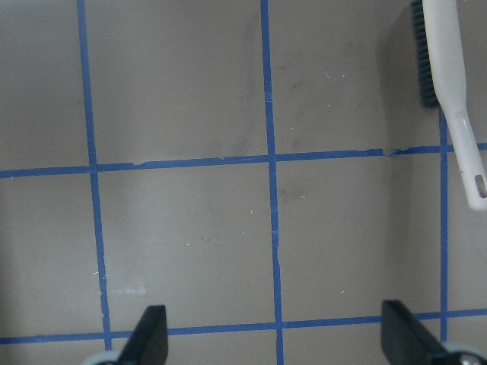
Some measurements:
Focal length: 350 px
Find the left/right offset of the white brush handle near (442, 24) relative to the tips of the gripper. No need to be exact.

right by 22 cm

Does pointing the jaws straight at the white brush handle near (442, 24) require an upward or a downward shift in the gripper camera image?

up

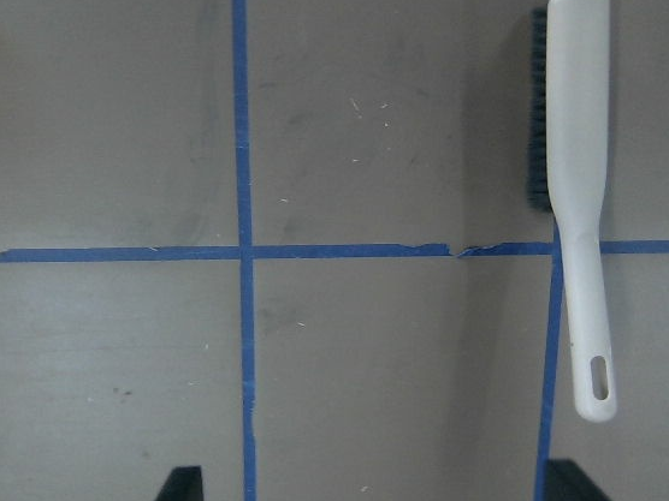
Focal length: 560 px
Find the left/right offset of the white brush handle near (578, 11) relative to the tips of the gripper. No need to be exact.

right by 14 cm

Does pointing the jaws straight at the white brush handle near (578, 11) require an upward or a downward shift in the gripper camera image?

up

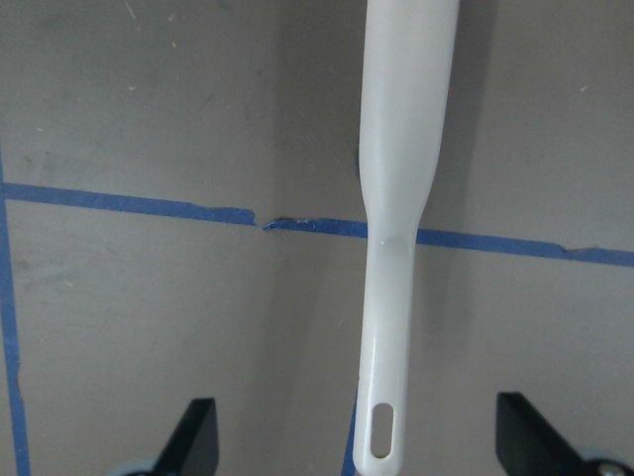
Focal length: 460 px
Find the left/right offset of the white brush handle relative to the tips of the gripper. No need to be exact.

right by 3 cm

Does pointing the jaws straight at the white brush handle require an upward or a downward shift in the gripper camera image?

up

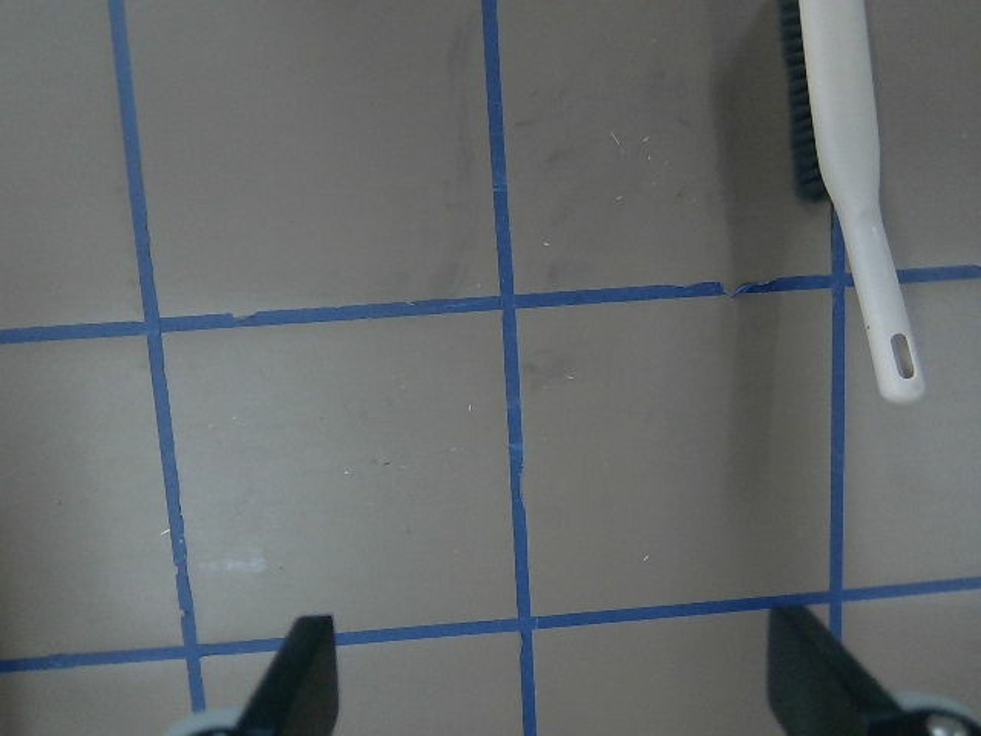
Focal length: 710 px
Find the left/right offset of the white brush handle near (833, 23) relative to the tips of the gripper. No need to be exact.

right by 19 cm

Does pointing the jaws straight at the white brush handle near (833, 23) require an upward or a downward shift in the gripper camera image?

up

